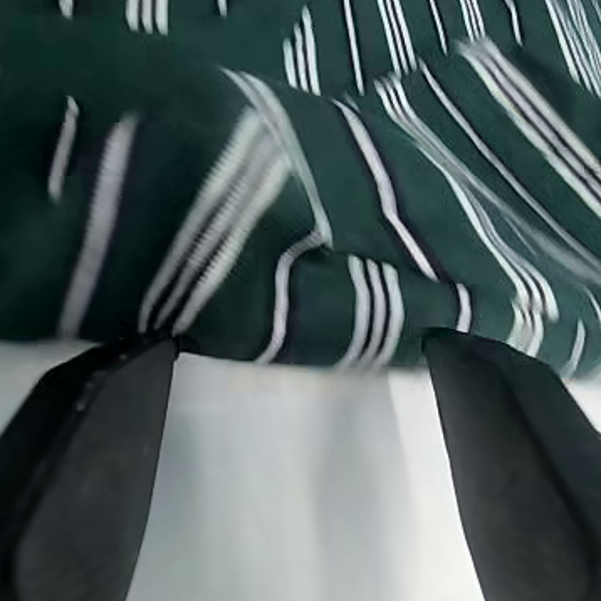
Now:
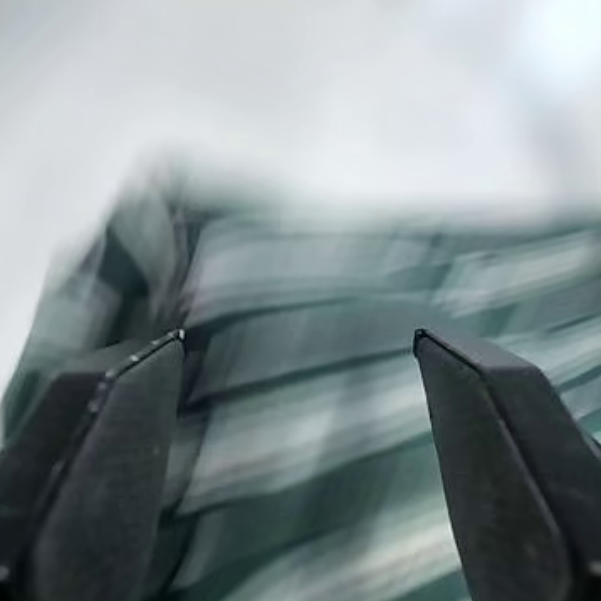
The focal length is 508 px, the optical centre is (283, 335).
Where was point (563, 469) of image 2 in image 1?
on the gripper
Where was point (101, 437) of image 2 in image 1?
on the gripper
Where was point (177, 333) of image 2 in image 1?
on the gripper
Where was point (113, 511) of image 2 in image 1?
on the gripper
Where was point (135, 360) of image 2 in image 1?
on the gripper
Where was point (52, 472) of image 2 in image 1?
on the gripper
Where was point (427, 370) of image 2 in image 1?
on the gripper
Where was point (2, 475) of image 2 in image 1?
on the gripper
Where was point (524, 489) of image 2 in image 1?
on the gripper
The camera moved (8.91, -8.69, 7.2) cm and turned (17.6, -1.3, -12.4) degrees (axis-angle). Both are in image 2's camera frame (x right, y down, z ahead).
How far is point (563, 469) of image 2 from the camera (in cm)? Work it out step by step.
Same point in image 1: it moves with the camera, so can't triangulate
Depth ≈ 5.9 cm
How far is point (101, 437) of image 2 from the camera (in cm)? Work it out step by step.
Same point in image 1: it moves with the camera, so can't triangulate
Depth ≈ 6.5 cm
